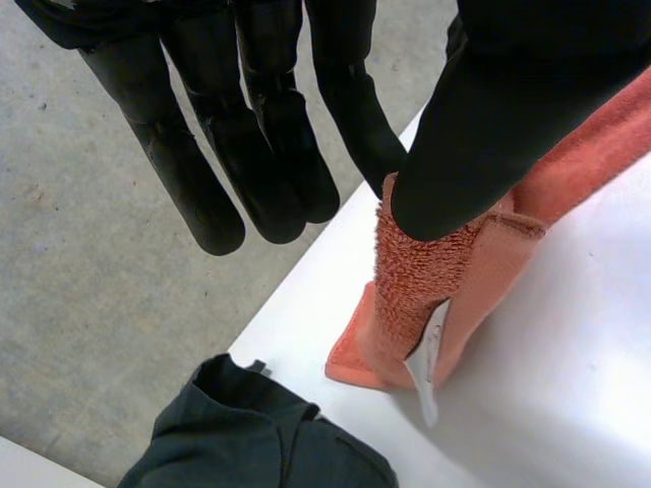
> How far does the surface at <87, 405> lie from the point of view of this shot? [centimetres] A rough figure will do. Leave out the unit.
65
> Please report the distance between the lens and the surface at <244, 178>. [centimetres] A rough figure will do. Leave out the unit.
12
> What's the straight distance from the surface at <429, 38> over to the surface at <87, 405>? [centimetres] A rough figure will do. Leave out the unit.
100
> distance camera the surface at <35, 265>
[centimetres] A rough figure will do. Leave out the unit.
61
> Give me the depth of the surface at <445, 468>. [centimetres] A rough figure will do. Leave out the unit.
26
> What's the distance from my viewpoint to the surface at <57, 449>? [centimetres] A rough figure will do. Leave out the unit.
64
